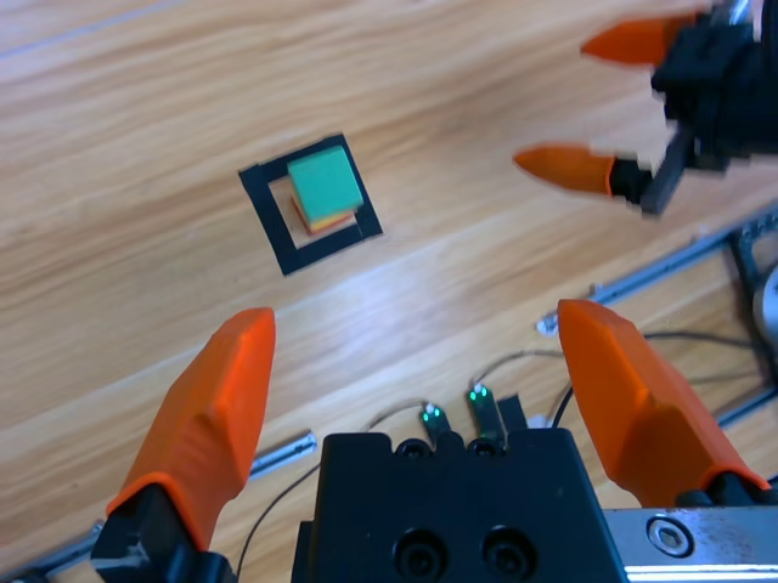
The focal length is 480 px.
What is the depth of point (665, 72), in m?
0.230
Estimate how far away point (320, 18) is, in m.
0.434
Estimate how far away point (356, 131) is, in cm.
44.6
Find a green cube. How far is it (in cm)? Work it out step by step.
Pixel: (322, 176)
Endpoints: (314, 155), (335, 213)
Span in the image = √((335 - 314)² + (213 - 155)²) = 62 px
Actual span ≈ 4.2 cm
Distance from the camera = focal length · actual span / span in the image = 480 · 4.2 / 62 = 32.5 cm
